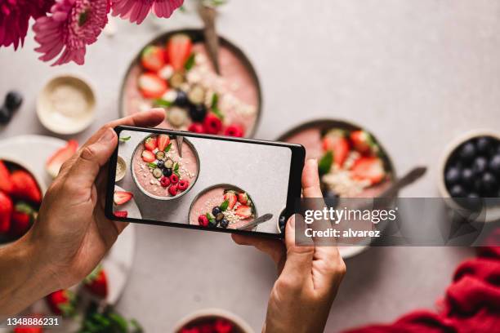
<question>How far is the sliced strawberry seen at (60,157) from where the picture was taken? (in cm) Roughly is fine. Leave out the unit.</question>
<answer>79</answer>
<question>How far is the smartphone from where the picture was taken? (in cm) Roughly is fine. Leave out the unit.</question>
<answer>65</answer>
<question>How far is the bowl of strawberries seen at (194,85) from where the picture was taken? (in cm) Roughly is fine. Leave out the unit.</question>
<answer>82</answer>
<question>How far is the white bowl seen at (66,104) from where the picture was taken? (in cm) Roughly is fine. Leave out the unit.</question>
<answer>83</answer>
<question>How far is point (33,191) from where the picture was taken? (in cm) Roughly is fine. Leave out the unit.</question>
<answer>77</answer>
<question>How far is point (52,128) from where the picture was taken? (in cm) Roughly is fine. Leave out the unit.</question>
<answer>82</answer>
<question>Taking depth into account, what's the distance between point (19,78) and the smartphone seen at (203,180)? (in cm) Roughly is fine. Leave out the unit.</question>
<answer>32</answer>
